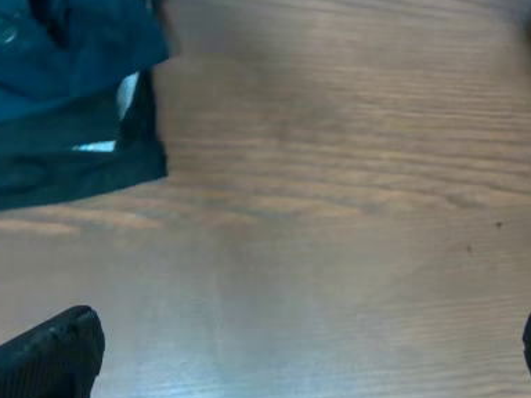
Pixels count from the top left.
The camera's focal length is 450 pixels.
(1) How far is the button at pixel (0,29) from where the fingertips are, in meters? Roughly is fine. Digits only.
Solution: 0.27
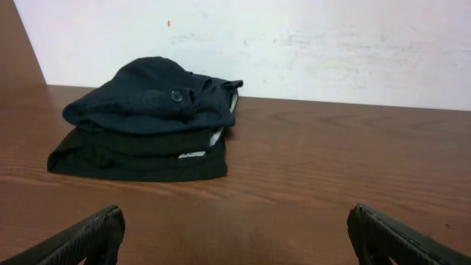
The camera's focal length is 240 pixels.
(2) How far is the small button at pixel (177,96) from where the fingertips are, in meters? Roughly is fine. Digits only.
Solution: 0.30
